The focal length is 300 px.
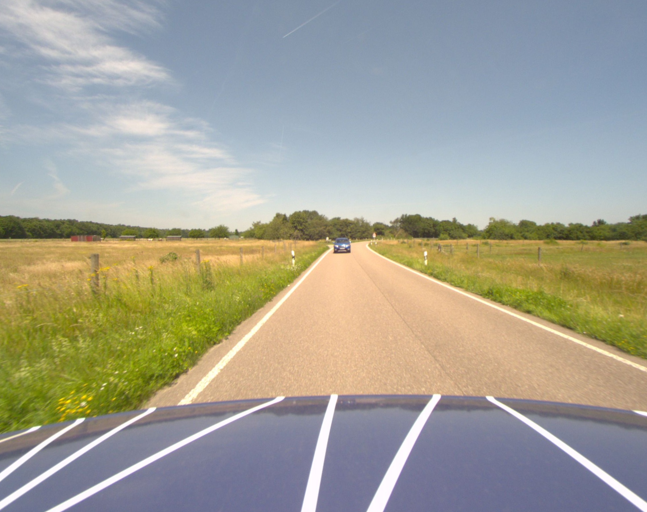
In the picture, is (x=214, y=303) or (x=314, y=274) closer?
(x=214, y=303)

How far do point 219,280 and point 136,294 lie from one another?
3.36 metres

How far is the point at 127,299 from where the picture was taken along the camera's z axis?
20.9 ft

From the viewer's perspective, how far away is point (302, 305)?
8.09 metres

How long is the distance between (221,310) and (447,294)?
6640 mm

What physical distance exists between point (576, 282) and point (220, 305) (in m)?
13.0

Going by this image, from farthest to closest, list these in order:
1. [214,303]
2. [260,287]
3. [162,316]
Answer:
[260,287] > [214,303] > [162,316]

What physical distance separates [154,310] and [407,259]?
16.7 m

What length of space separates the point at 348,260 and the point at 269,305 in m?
15.0

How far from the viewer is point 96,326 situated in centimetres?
516

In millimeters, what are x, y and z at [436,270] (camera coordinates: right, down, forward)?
(5236, 665, 13779)

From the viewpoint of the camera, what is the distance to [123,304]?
16.8 feet

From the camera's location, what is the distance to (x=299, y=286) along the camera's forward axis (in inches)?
446

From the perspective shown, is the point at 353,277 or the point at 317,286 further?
the point at 353,277

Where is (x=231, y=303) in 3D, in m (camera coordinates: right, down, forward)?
(-2.24, 1.16, 7.59)

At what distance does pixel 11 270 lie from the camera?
54.8 feet

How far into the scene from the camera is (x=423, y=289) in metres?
10.3

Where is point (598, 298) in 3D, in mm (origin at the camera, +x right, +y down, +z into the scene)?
(8577, 1327, 9178)

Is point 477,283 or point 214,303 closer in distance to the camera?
point 214,303

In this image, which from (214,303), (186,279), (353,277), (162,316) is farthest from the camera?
(353,277)

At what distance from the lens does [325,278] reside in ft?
44.0

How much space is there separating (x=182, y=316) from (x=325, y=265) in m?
13.2

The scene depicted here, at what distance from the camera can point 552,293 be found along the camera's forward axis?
9977 millimetres
